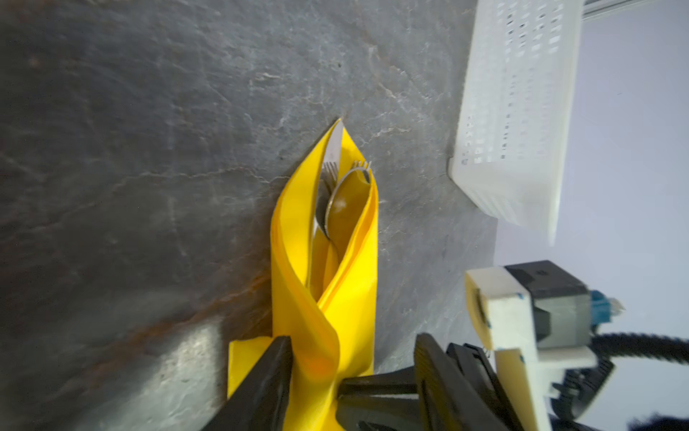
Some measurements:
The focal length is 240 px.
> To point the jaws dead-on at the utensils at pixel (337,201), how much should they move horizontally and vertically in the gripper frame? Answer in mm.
Left 5 mm, then up 25 mm.
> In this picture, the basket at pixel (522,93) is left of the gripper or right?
Right.
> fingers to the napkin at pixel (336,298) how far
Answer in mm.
48 mm.
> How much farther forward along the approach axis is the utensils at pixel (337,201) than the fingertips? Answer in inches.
3.0 in.
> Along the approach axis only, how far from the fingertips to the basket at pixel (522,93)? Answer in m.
0.201 m.
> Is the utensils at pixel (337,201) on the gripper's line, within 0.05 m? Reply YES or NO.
YES.
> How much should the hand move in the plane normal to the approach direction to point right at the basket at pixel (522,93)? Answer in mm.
Right 177 mm, then up 78 mm.
